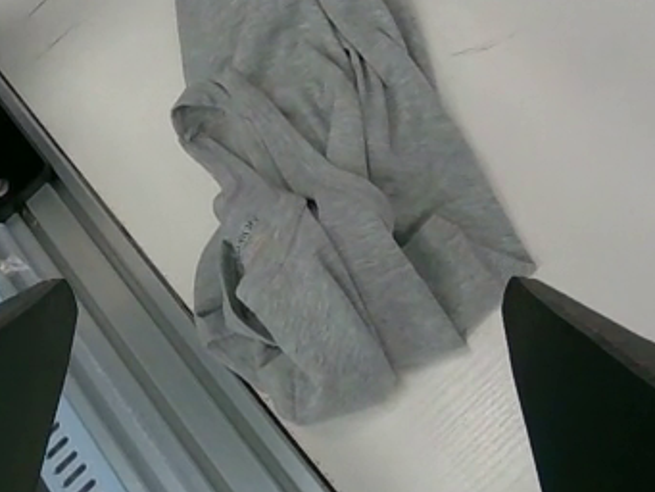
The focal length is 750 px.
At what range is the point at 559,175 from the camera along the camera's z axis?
1.363ft

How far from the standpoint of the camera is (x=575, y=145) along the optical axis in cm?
41.8

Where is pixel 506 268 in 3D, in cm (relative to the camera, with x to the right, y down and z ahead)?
(9.4, 1.1, 40.2)

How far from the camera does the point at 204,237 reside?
1.514ft

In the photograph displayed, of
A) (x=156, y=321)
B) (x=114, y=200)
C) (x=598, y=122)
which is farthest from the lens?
(x=114, y=200)

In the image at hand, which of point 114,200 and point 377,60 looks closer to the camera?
point 377,60

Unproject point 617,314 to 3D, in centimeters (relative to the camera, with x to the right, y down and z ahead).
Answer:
(14.6, 3.4, 38.7)

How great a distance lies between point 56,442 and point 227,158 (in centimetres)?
19.8

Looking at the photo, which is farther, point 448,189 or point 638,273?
point 448,189

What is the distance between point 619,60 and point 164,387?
321 millimetres

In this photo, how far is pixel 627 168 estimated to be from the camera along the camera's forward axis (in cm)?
40.7

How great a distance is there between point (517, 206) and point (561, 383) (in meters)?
0.30

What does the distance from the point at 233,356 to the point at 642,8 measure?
30.8cm

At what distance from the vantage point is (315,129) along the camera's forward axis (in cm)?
44.7

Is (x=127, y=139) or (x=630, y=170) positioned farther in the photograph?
(x=127, y=139)

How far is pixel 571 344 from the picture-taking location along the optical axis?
0.12 meters

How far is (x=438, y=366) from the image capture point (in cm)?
40.2

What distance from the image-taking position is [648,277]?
15.28 inches

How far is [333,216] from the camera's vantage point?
0.37 metres

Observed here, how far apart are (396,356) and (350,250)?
5.8 cm

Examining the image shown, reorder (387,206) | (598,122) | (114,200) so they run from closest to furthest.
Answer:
(387,206)
(598,122)
(114,200)

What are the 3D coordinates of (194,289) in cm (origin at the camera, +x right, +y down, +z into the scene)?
(-7.7, 2.5, 43.4)

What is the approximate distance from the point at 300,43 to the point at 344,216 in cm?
14.7
